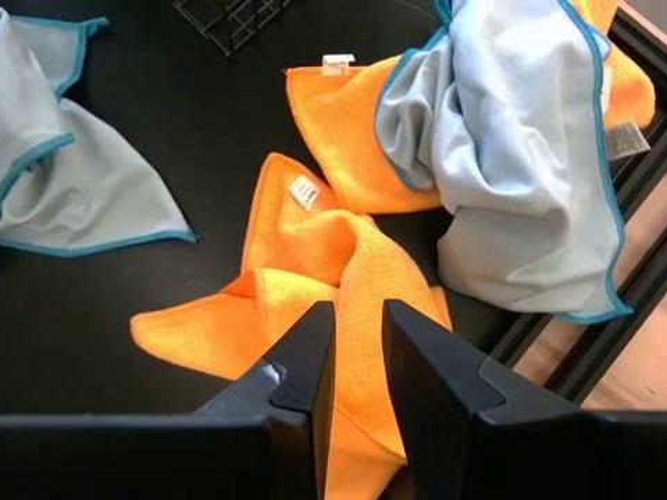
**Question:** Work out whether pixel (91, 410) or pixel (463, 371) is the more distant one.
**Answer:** pixel (91, 410)

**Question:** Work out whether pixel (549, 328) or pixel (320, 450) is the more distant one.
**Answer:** pixel (549, 328)

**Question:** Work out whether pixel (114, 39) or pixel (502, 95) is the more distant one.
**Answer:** pixel (114, 39)

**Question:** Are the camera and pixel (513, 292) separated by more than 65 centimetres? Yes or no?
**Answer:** no

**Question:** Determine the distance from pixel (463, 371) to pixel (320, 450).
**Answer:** around 2.5 centimetres

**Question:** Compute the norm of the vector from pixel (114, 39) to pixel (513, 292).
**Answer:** around 35.1 centimetres

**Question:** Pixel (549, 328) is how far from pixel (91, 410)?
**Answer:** around 34.6 centimetres

